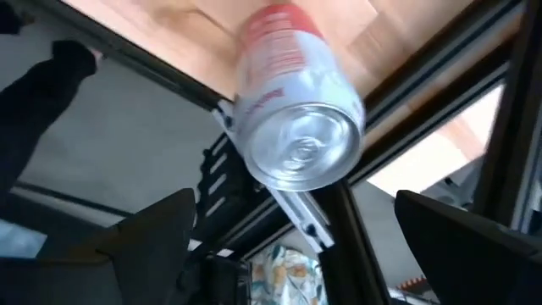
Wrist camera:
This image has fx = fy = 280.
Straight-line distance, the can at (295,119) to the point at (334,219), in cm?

13.9 centimeters

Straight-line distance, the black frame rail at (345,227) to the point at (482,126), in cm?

19.8 centimeters

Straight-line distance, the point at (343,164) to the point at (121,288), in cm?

10.7 centimeters

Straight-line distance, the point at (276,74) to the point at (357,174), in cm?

21.6 centimeters

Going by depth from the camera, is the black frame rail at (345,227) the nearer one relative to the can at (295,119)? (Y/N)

N

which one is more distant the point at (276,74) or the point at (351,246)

The point at (351,246)

